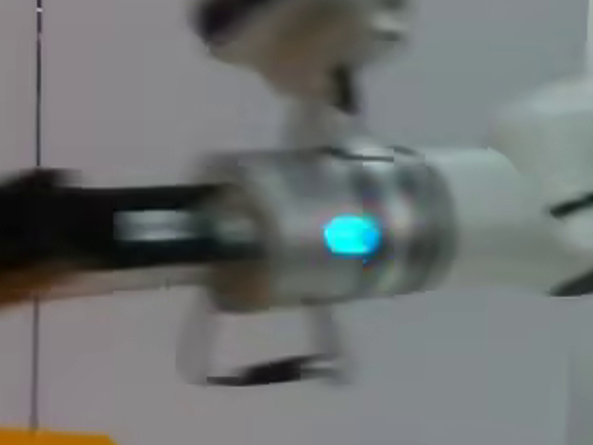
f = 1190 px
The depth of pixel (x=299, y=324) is 864 mm.
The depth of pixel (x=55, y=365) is 915 mm.
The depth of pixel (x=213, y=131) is 878 mm.
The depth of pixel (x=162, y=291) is 889 mm.
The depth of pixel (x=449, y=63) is 833 mm.
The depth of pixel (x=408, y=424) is 845 mm.
